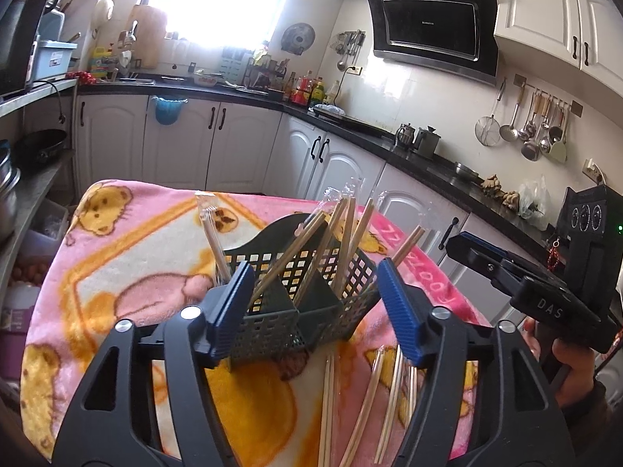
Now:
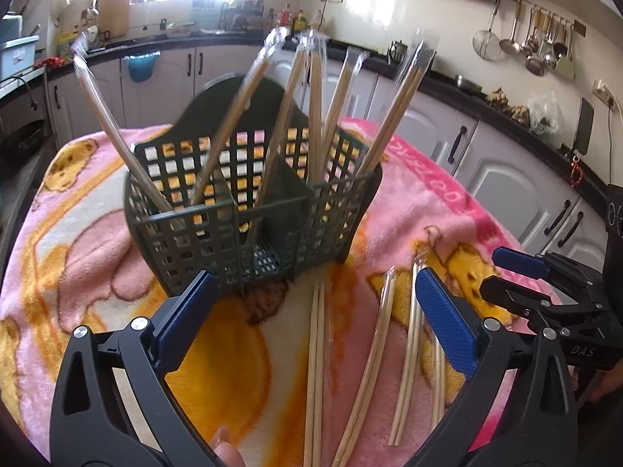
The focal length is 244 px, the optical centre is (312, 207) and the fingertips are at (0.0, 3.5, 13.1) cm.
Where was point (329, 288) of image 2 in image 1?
[337, 358]
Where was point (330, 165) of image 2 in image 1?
[348, 273]
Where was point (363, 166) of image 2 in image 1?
[373, 283]
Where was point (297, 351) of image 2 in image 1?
[315, 399]
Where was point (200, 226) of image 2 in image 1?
[271, 324]
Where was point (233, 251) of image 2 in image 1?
[281, 336]
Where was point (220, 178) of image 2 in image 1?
[279, 286]
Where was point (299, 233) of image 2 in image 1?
[325, 324]
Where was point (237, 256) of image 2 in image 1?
[282, 337]
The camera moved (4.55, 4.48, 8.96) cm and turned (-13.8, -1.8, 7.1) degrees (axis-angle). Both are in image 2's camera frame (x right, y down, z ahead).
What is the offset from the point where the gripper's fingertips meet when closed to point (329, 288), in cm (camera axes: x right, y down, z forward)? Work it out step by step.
In image 1: (337, 358)
Lens distortion: too large to triangulate
Estimated depth ≈ 22.0 cm
Right of the camera ≈ 1.6 cm
Down from the camera ≈ 7.6 cm
From the fingertips = (right, down, depth) − fingertips = (1.6, 7.6, 22.0) − (0.0, 3.5, 13.1) = (1.6, 4.1, 8.9) cm
Would closing now pinch that exact spot? no
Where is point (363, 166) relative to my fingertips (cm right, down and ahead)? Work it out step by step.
In image 1: (373, 283)
Lens distortion: too large to triangulate
Estimated depth ≈ 18.4 cm
Right of the camera ≈ 4.0 cm
Down from the camera ≈ -3.2 cm
From the fingertips = (right, down, depth) − fingertips = (4.0, -3.2, 18.4) − (0.0, 3.5, 13.1) = (4.0, -6.7, 5.3) cm
Would closing now pinch that exact spot? no
